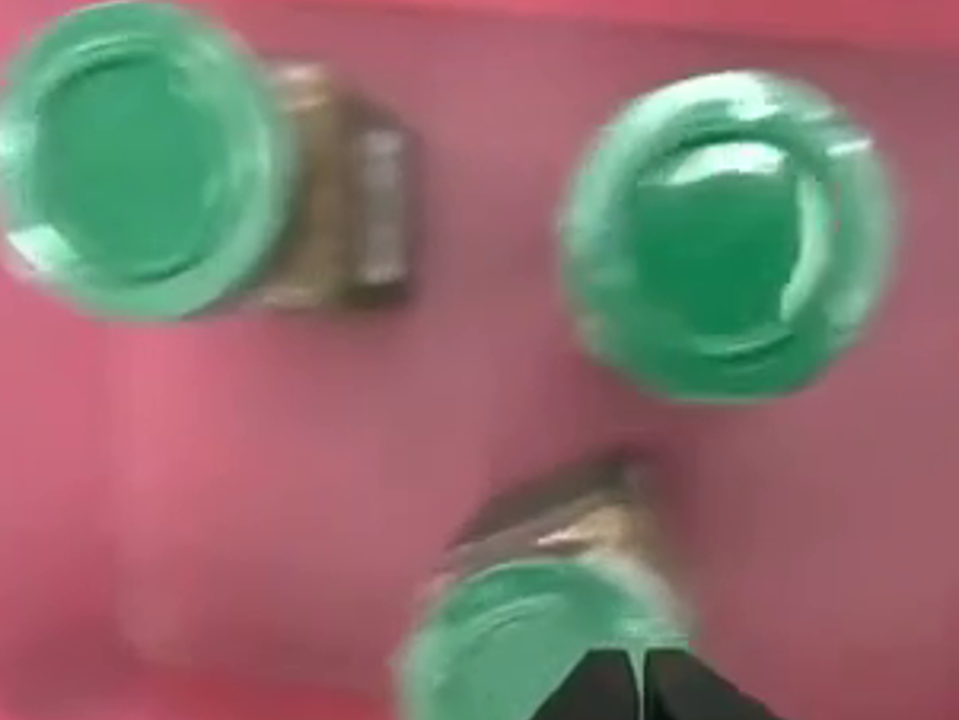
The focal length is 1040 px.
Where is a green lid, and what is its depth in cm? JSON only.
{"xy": [141, 151], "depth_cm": 14.9}
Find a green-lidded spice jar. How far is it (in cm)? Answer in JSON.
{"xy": [552, 590], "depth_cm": 15.8}
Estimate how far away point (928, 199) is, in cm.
24.5
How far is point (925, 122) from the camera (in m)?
0.242
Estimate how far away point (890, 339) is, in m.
0.253
